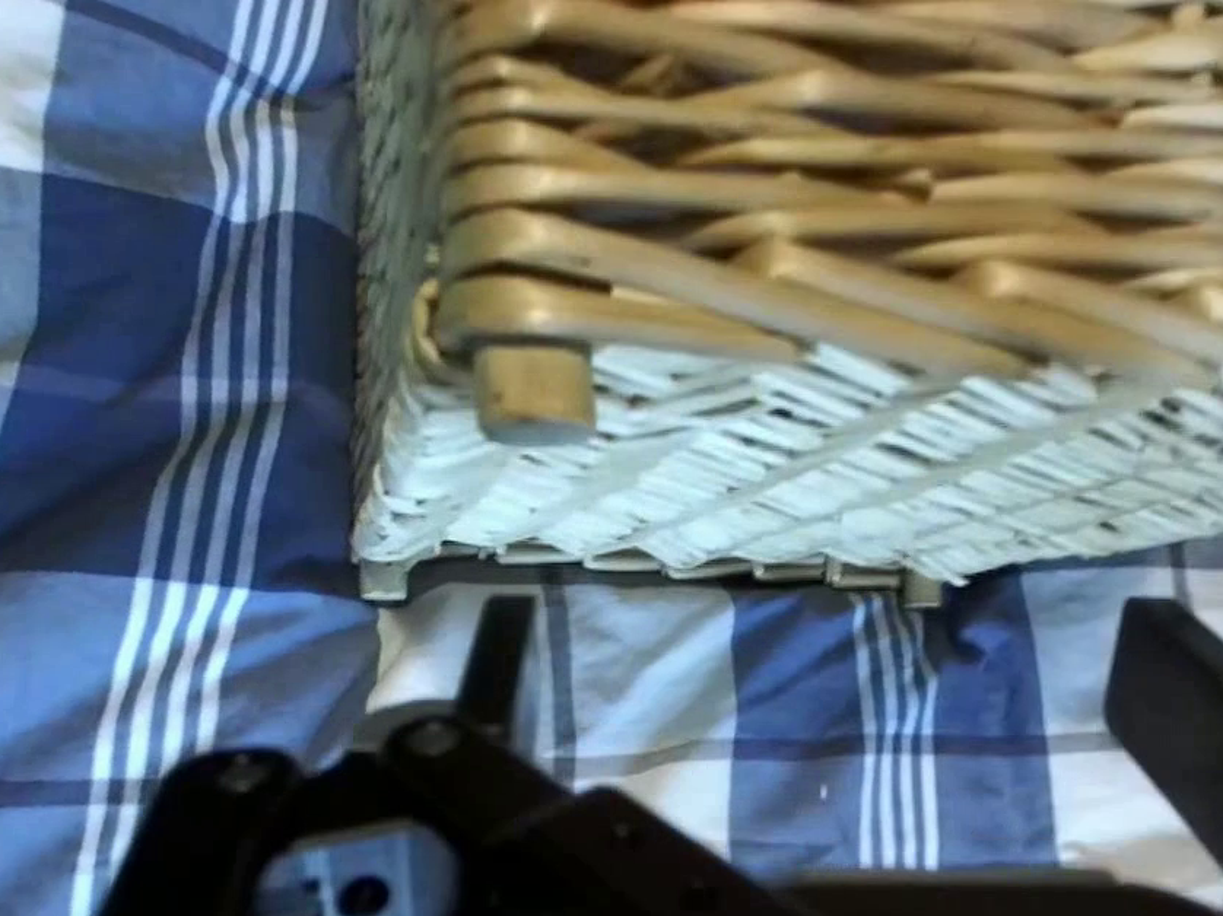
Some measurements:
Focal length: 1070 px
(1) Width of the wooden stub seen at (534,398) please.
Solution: 1.7cm
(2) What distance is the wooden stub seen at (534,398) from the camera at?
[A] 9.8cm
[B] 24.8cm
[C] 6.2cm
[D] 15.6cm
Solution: [D]
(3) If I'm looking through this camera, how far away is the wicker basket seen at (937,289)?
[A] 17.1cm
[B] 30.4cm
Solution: [A]
